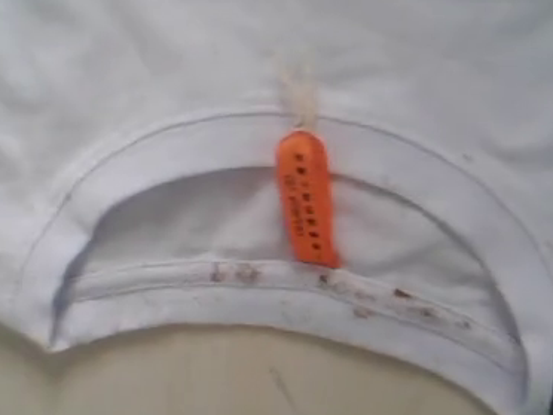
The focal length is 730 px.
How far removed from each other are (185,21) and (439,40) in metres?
0.085

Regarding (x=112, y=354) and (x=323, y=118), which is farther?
(x=112, y=354)

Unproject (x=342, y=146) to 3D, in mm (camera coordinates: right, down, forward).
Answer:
(22, -21, 248)

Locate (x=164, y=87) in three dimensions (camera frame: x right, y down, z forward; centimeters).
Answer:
(-3.9, -4.2, 25.4)

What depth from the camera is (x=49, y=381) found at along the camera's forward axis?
11.31 inches

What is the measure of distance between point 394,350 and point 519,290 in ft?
0.155

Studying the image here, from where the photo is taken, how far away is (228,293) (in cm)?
26.9

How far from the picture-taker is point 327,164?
9.81 inches

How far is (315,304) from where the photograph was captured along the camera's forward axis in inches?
10.37

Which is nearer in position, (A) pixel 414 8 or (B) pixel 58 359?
(A) pixel 414 8

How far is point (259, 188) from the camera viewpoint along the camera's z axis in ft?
0.842

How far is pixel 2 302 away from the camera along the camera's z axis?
0.272 meters

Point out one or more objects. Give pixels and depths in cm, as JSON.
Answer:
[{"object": "ribbed collar", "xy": [286, 304], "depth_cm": 26.6}]

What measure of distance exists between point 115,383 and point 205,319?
4.6 cm

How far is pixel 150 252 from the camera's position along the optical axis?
0.270 m

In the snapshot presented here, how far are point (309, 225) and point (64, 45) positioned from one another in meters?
0.108

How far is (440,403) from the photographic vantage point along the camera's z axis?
0.268 m
